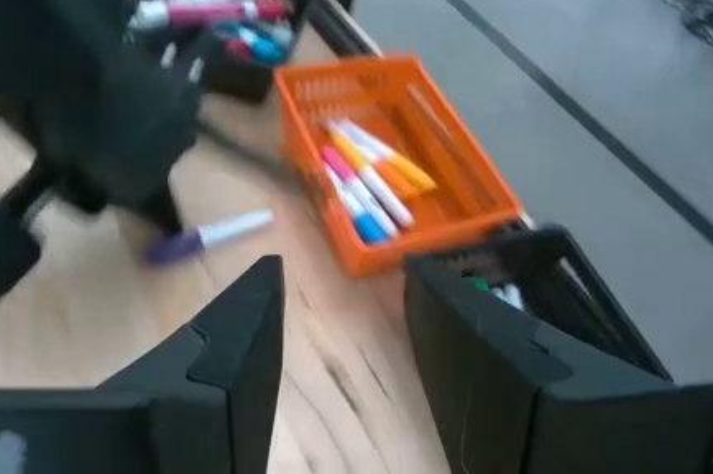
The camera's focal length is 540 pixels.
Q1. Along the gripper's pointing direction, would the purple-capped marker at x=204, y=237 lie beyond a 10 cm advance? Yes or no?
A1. Yes.

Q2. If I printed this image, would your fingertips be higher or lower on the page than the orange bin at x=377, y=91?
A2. Lower.

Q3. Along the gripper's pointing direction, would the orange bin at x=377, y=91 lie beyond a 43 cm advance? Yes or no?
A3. No.

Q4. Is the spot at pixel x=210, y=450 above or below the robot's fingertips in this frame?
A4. Below.

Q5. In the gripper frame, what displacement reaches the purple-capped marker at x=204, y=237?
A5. Left: 6.8 cm, down: 9.9 cm, forward: 21.3 cm.

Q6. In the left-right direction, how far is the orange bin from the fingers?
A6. Right: 5.3 cm.

